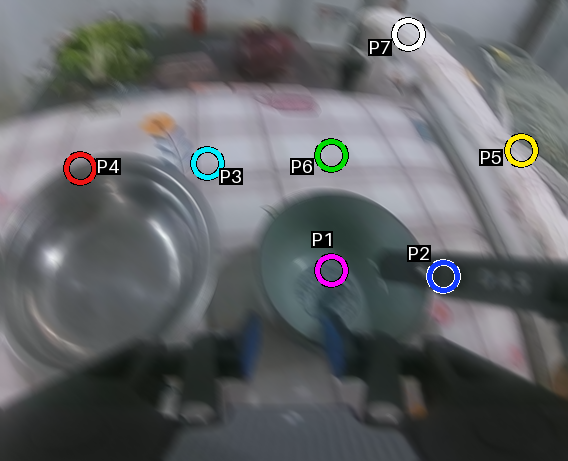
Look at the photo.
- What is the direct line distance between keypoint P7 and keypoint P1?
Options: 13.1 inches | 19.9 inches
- 19.9 inches
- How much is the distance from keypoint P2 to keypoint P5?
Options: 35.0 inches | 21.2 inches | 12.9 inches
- 12.9 inches
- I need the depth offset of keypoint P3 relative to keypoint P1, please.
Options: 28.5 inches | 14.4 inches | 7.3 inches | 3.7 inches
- 3.7 inches
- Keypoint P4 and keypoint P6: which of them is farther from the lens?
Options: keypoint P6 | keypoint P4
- keypoint P6
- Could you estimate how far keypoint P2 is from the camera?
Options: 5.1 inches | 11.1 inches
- 5.1 inches
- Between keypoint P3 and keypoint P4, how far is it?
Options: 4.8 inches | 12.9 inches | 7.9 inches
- 4.8 inches
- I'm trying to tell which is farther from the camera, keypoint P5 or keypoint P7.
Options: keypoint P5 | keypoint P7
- keypoint P7
